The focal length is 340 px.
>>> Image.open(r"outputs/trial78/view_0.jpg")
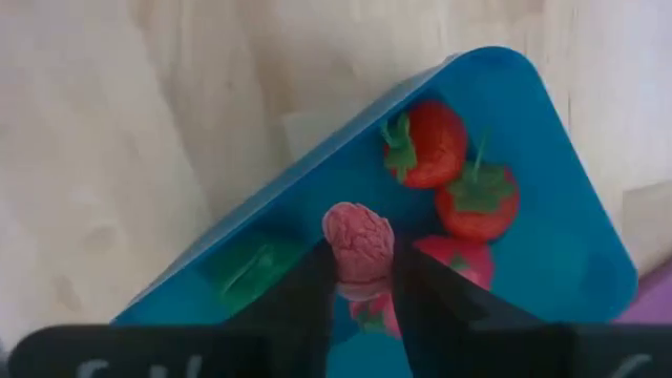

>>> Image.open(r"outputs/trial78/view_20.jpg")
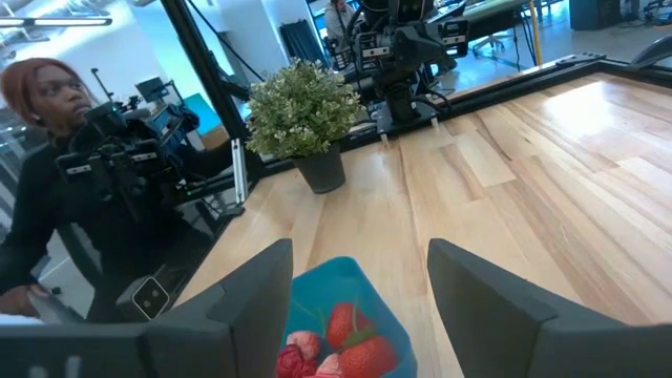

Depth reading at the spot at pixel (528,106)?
Around 61.2cm

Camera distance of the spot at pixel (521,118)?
Around 58.2cm

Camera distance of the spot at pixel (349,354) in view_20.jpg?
Around 24.4cm

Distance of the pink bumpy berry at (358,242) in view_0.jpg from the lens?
Around 9.7cm

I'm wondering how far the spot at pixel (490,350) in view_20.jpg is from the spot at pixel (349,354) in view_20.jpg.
Around 19.2cm

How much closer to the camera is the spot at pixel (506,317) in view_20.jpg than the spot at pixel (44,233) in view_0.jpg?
11.8cm

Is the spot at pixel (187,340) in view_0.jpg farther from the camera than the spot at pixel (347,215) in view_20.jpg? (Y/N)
N

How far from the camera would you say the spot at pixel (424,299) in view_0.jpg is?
Around 7.5cm

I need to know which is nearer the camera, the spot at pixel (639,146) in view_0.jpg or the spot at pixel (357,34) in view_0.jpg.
The spot at pixel (357,34) in view_0.jpg

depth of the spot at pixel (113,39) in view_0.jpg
Around 15.6cm

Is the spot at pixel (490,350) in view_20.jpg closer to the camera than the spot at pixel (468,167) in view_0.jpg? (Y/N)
Y

